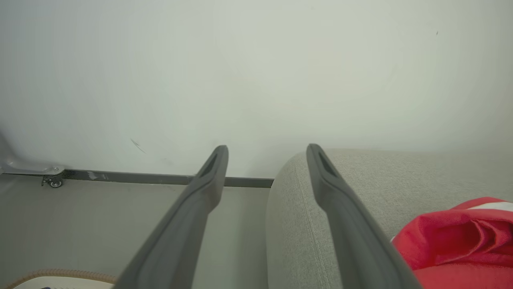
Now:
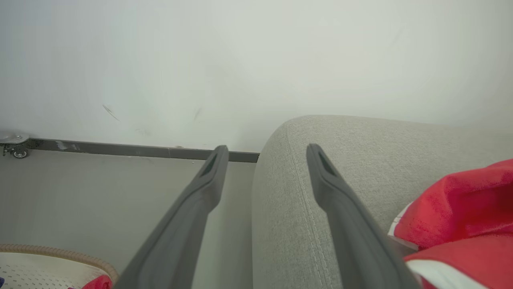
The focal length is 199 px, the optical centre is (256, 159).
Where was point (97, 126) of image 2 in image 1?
[125, 158]
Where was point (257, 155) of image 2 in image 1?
[271, 180]
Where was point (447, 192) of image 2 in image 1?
[421, 228]
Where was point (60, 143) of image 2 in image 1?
[91, 173]
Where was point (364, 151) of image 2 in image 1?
[361, 186]
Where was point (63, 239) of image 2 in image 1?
[96, 263]
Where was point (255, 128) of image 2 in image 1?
[266, 156]
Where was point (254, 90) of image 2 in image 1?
[264, 124]
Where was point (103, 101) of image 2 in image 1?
[132, 137]
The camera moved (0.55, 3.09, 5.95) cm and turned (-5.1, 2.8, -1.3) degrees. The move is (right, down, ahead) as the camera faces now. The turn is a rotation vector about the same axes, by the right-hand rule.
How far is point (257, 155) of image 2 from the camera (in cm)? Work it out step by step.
Same point in image 1: (271, 180)
Lens distortion: small
Corrected for the turn = (271, 180) rotated by (5.1, -2.8, 1.3) degrees = (261, 162)
Disparity in y = 162 - 155 = 7 px, too small to triangulate
Depth: about 76.4 cm
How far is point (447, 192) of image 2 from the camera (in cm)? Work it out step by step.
Same point in image 1: (421, 228)
Lens distortion: too large to triangulate
Depth: about 15.8 cm
